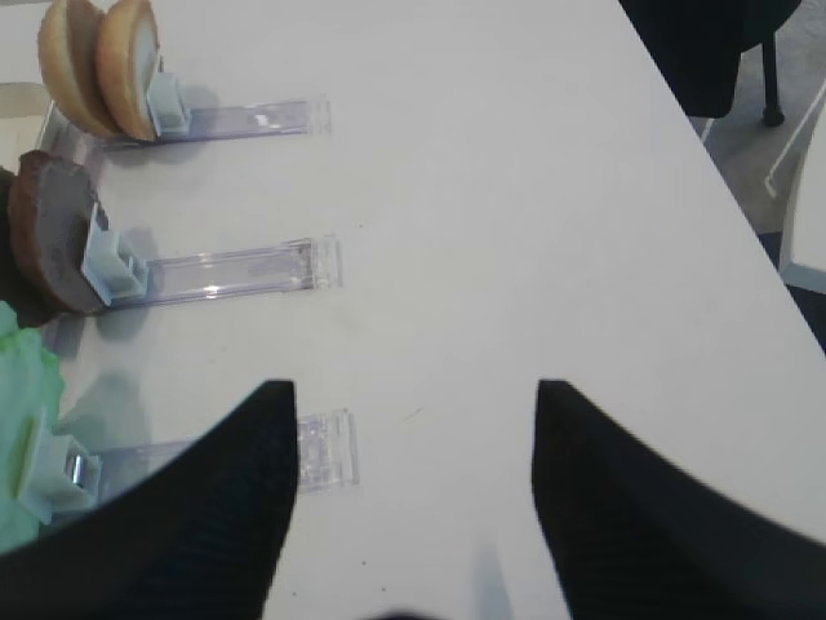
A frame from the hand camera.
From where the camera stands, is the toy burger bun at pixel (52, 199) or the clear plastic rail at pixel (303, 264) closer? the toy burger bun
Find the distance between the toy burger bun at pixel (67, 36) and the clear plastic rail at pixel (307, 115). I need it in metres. around 0.167 m
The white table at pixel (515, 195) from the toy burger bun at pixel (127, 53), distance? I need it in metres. around 0.272 m
